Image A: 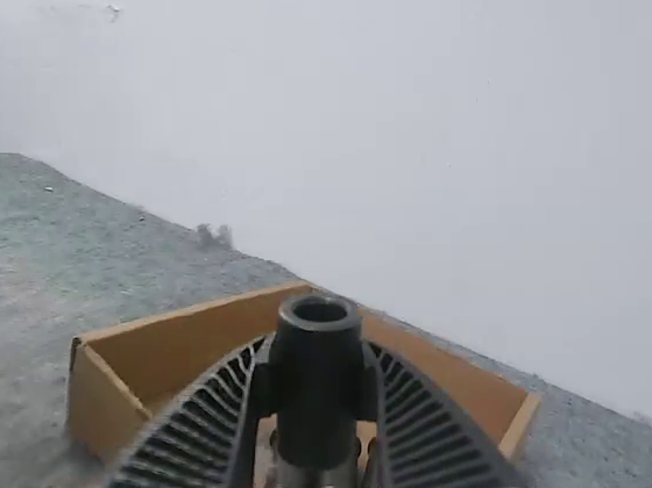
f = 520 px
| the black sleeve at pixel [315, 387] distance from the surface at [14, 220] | 38.7 centimetres |
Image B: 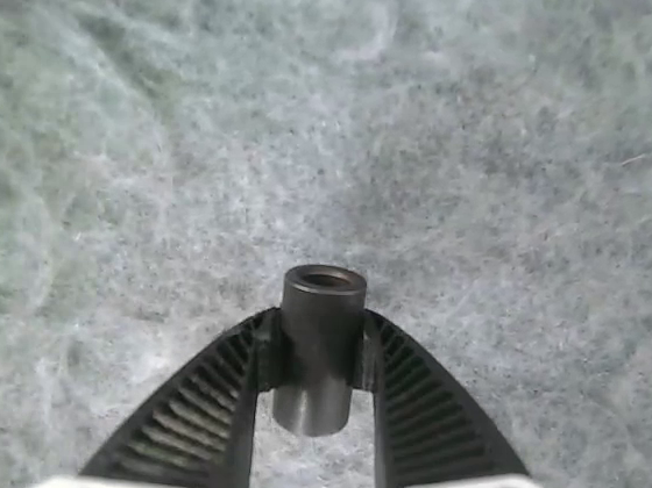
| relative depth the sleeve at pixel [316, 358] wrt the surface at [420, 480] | 3.8 centimetres |
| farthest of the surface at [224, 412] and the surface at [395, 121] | the surface at [395, 121] |
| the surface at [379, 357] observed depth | 11.2 centimetres |
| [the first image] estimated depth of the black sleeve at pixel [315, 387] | 11.3 centimetres |
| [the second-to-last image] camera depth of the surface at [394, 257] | 40.3 centimetres |
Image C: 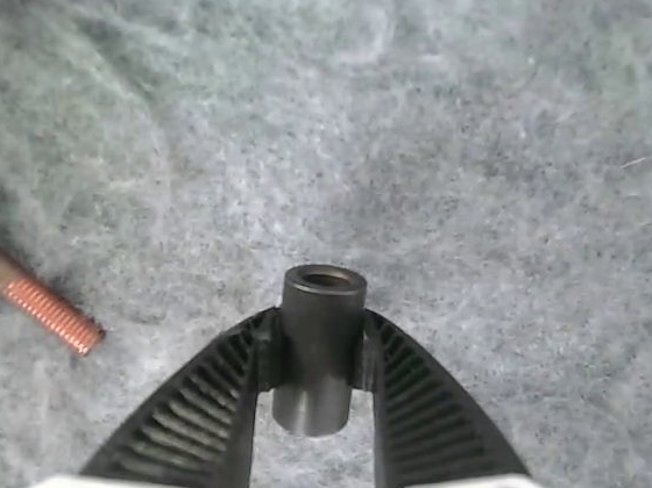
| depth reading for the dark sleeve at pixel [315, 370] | 11.9 centimetres |
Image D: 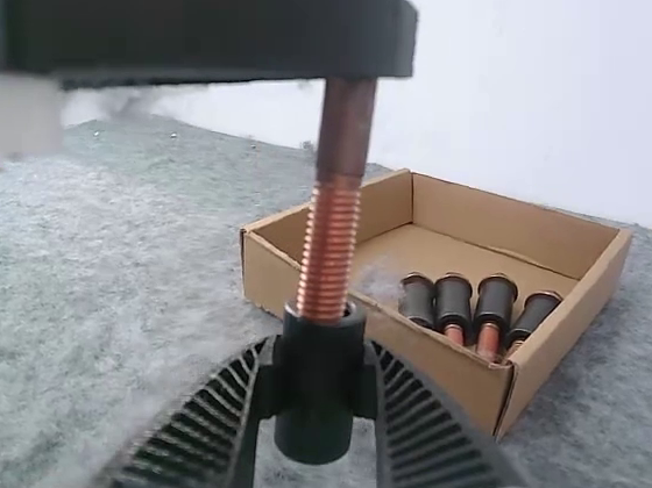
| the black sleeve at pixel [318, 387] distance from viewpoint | 11.4 centimetres |
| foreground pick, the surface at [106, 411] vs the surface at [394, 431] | the surface at [394, 431] |
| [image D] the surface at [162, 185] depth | 43.8 centimetres |
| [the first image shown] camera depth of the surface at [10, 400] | 22.5 centimetres |
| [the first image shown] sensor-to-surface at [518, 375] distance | 36.0 centimetres |
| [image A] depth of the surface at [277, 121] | 43.1 centimetres |
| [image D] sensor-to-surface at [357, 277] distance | 29.9 centimetres |
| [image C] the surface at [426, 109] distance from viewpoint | 13.5 centimetres |
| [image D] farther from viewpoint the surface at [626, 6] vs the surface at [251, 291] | the surface at [626, 6] |
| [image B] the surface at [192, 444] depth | 8.7 centimetres |
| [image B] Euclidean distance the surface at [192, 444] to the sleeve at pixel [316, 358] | 3.7 centimetres |
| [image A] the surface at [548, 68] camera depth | 33.2 centimetres |
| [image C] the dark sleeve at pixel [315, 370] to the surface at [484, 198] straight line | 6.4 centimetres |
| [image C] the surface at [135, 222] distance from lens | 14.8 centimetres |
